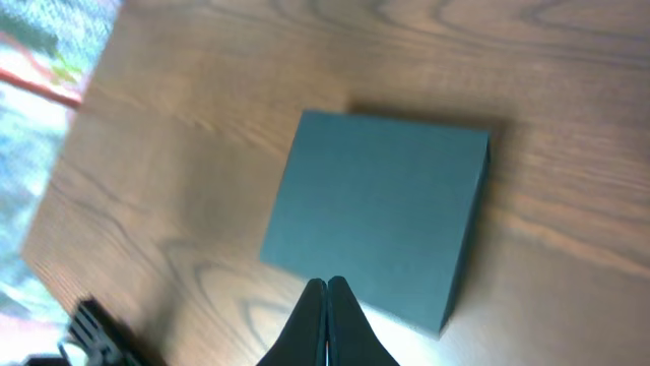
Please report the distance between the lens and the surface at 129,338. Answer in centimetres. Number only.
56.8
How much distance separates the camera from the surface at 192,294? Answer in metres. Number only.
0.519
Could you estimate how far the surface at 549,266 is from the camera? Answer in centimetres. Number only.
31.2
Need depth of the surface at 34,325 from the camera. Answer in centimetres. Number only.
94.2
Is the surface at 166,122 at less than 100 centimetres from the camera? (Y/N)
Y
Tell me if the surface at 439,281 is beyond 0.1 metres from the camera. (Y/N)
Y
